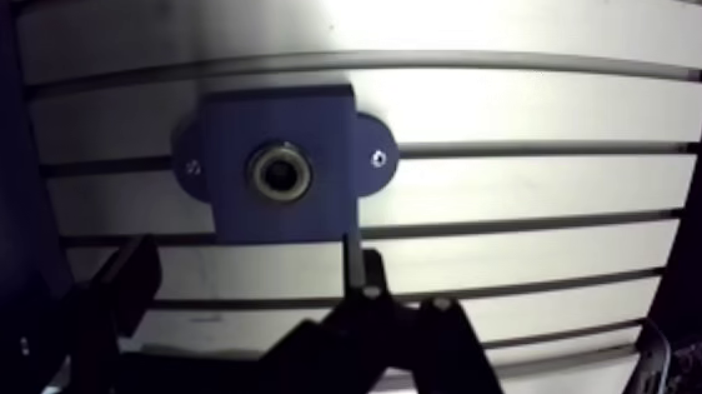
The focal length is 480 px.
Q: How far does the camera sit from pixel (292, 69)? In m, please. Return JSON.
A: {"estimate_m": 0.236}
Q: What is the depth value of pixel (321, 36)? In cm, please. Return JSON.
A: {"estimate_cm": 22.5}
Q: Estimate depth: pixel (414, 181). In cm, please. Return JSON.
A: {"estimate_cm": 26.4}
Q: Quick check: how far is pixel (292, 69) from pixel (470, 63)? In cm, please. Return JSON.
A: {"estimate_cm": 9.3}
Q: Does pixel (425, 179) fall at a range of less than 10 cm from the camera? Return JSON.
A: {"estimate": false}
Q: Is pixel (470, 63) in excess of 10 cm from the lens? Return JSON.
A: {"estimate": true}
